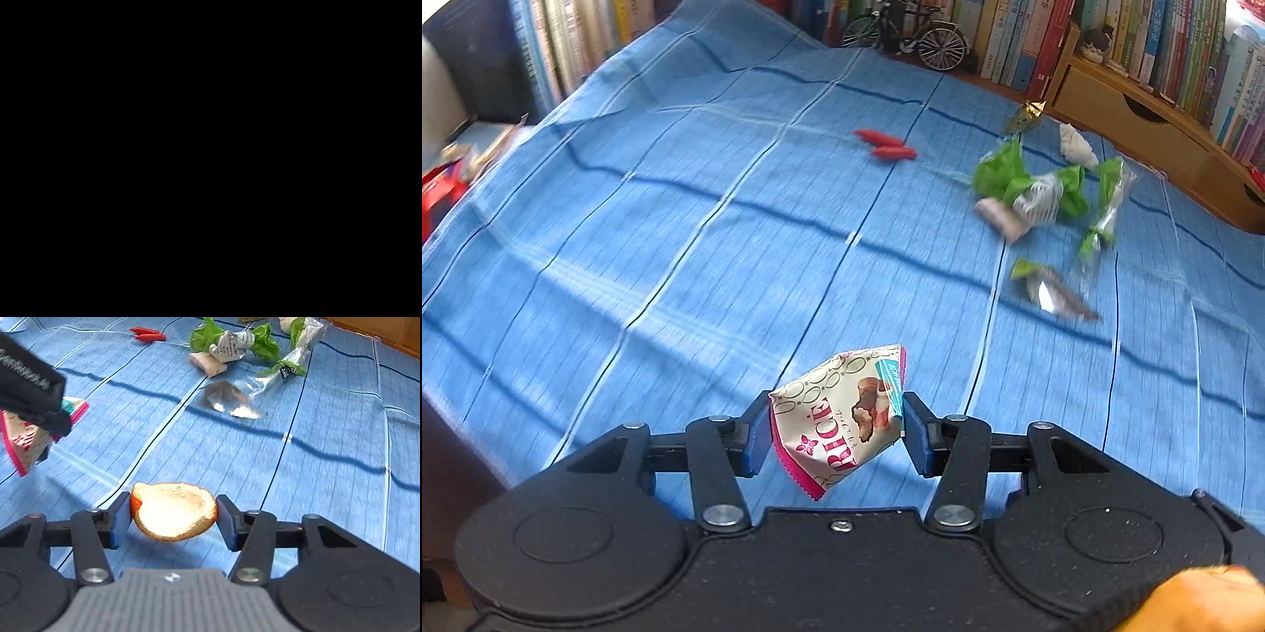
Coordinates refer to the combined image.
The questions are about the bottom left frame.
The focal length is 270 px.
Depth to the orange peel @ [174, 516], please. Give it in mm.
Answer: 115 millimetres
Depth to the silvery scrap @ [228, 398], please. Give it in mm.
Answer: 260 millimetres
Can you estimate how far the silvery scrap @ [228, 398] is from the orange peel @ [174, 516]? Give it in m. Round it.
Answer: 0.17 metres
